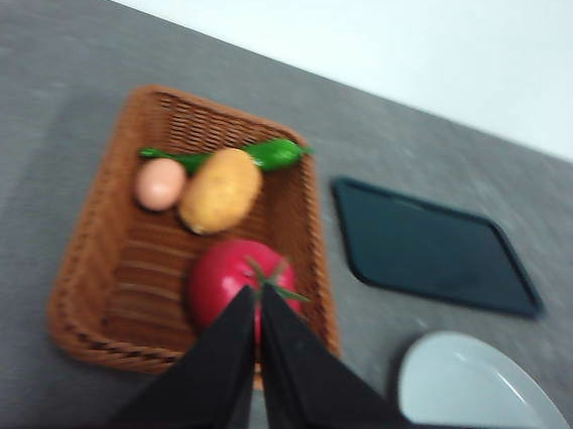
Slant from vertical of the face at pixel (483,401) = 88°
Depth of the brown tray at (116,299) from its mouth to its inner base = 5.4 cm
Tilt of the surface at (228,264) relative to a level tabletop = 27°
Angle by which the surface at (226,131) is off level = 74°
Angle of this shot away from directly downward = 50°
